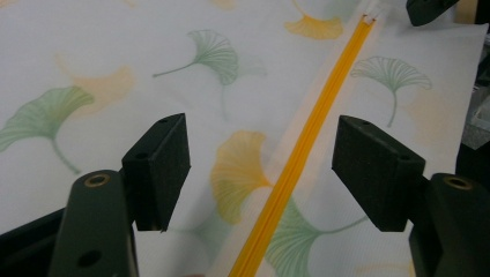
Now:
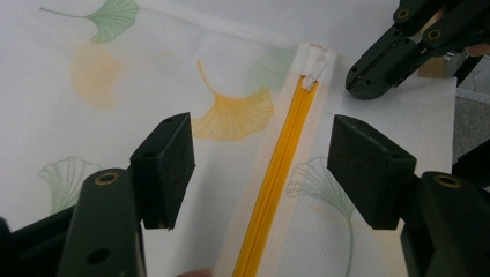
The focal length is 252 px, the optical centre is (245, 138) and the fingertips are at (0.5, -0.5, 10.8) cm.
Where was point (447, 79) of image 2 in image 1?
[478, 25]
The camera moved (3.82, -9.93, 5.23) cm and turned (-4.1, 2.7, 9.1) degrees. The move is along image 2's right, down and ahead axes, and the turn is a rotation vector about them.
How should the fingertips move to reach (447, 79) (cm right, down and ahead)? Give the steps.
Match in image 1: (478, 25)
Lens distortion: small
Corrected for the turn = (478, 25) rotated by (4.1, -2.7, -9.1) degrees = (444, -27)
Disparity in y = -27 - 79 = -106 px
Pixels from centre = -27 - 138 = -165 px
Depth = (focal length * move down - pixels from centre * move ahead) / disparity = (252 * (-9.93) - (-165) * 5.23) / (-106) = (-2502.36 - (-862.95)) / (-106) = -1639.41 / (-106) = 15.5 cm
Right of the camera ~ 12.6 cm
Down from the camera ~ -3.7 cm
Offset = (right, down, depth) - fingertips = (12.6, -3.7, 15.5) - (0.5, -0.5, 10.8) = (12.1, -3.2, 4.7) cm
Would the fingertips close on that exact spot? no
